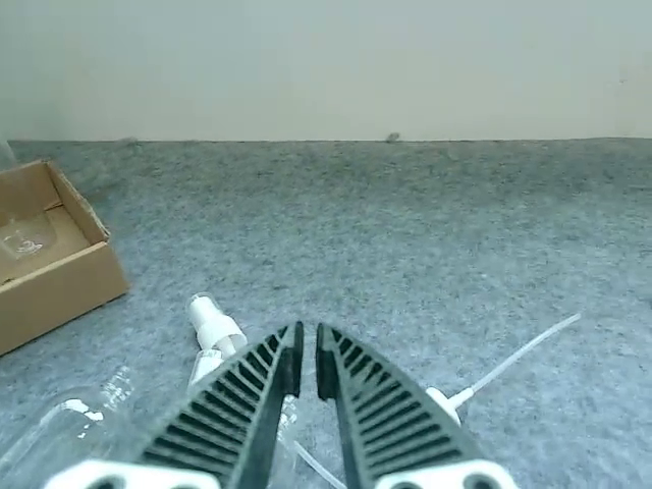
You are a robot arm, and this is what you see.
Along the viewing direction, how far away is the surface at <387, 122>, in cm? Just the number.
43.9

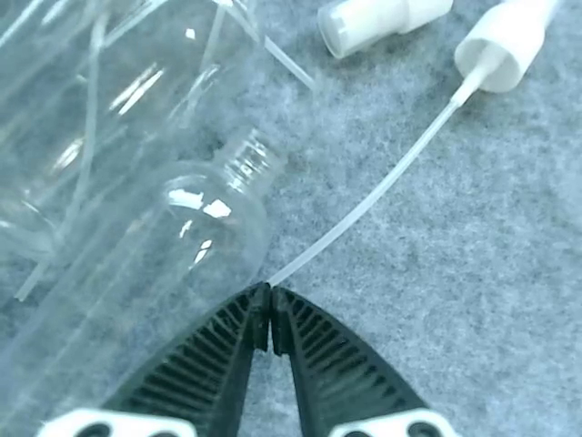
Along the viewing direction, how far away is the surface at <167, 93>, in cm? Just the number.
14.2

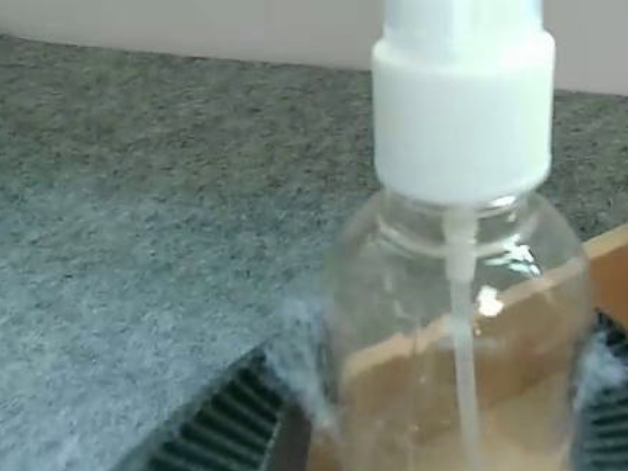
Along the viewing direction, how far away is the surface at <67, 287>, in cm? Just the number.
23.2

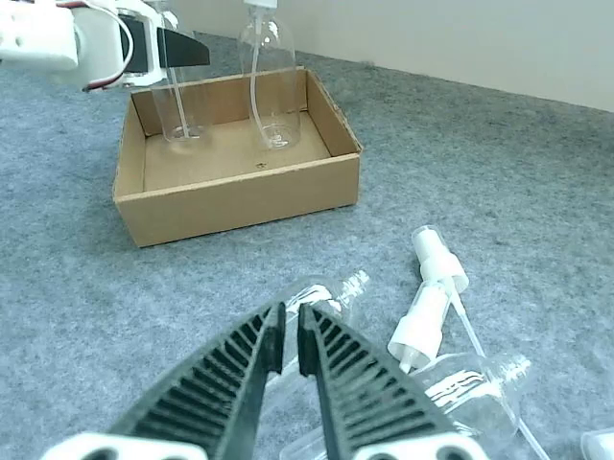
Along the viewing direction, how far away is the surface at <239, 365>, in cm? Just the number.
10.3

